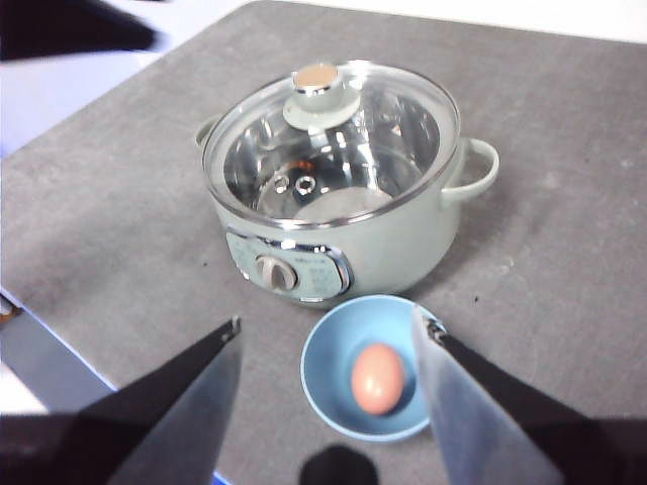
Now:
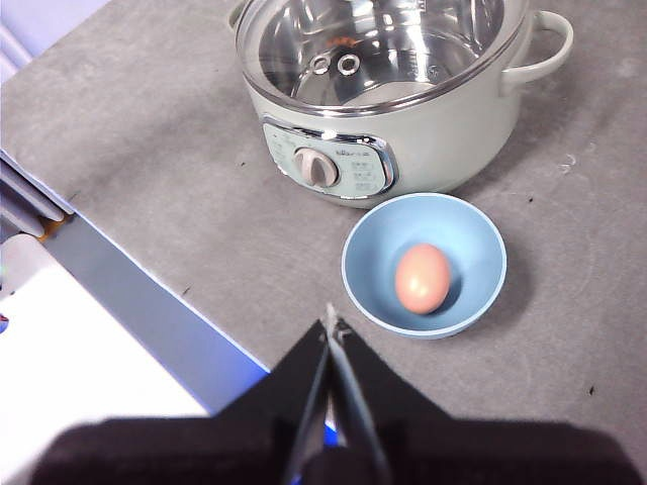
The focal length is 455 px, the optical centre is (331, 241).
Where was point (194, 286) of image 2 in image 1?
hidden
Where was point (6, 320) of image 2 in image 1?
out of view
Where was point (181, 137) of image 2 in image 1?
[144, 239]
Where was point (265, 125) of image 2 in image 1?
[228, 234]
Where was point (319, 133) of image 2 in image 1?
[279, 243]
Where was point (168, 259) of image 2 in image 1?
[124, 363]
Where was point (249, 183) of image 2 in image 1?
[210, 283]
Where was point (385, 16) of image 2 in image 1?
[338, 134]
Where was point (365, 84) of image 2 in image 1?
[321, 190]
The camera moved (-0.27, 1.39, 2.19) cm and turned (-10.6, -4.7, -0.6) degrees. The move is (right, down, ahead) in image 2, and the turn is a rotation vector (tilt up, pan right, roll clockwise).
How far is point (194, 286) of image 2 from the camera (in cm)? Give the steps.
In image 1: hidden, so can't triangulate
Depth ~ 44.1 cm
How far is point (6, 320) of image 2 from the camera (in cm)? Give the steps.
In image 1: out of view, so can't triangulate
Depth ~ 47.0 cm
